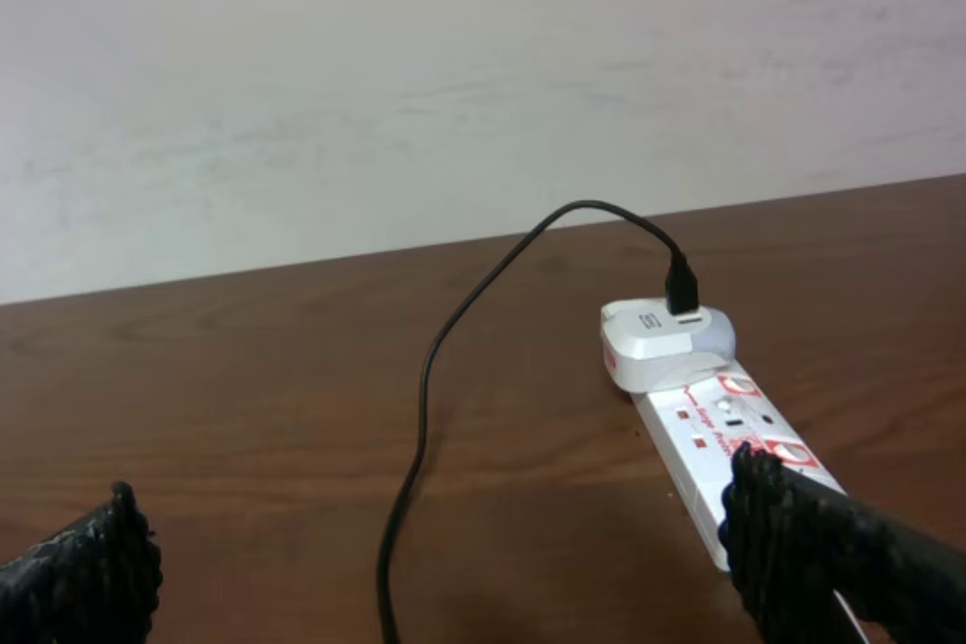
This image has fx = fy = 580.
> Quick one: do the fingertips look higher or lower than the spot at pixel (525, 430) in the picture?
lower
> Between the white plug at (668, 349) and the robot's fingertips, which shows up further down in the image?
the robot's fingertips
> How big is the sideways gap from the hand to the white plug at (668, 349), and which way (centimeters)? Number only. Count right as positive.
+13.6
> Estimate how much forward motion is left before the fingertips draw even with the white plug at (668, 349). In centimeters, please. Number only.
21.4
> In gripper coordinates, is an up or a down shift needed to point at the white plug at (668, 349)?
down
